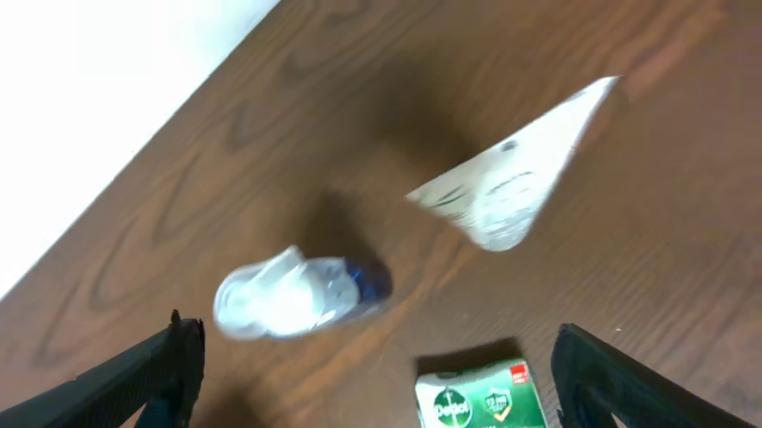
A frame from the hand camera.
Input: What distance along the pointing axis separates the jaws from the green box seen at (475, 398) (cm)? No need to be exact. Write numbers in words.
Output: thirteen centimetres
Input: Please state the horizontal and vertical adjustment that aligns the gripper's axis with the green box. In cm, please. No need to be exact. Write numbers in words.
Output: seven centimetres right, then seventeen centimetres down
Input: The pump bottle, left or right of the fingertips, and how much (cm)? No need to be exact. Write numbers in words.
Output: four centimetres left
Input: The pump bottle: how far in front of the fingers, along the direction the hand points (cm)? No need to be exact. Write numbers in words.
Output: ten centimetres
